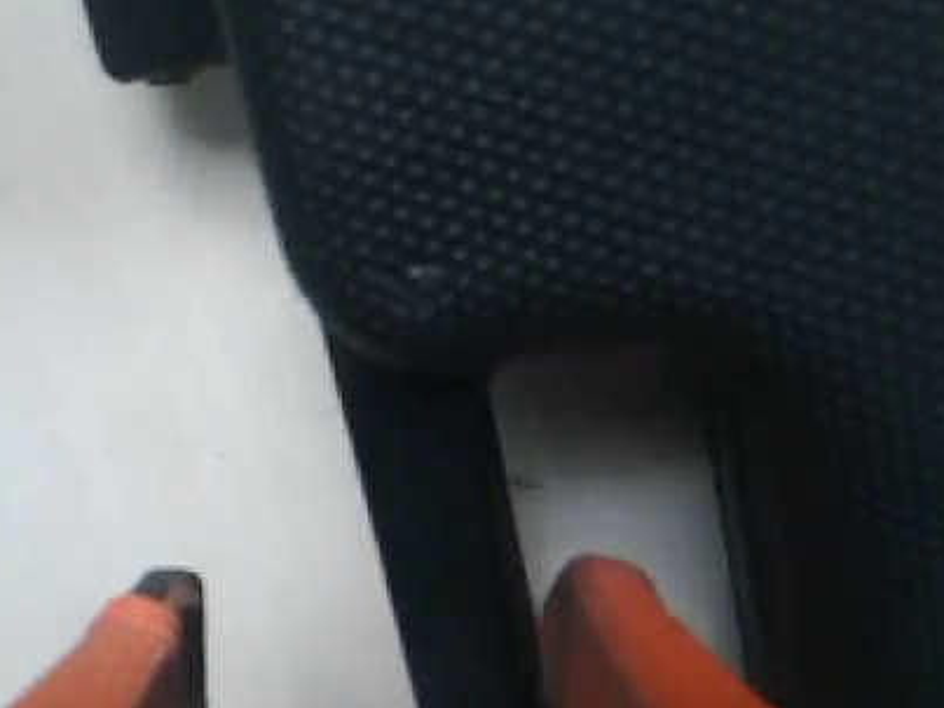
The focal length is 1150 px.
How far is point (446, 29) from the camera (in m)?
0.098
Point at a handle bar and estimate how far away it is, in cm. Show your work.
Location: (418, 465)
Endpoints: (404, 658), (533, 626)
Size in the image = sqrt((533 - 404)^2 + (658 - 626)^2) = 133 px
Real size ≈ 1.4 cm
Distance from the camera = focal length * real size / size in the image = 1150 * 1.4 / 133 = 12.1 cm
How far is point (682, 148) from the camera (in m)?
0.100
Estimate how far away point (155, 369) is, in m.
0.158
